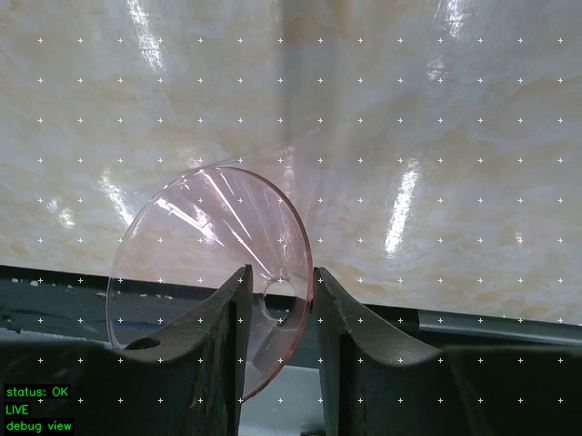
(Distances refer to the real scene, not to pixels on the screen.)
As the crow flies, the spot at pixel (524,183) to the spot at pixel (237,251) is 16.5cm.
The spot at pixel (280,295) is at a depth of 27.5cm.
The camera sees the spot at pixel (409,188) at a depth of 17.4cm.
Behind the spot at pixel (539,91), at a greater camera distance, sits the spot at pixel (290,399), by 35.7cm.
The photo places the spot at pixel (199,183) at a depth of 19.3cm.
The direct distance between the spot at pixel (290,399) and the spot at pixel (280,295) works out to 28.3cm.
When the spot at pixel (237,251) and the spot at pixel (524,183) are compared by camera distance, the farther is the spot at pixel (237,251).
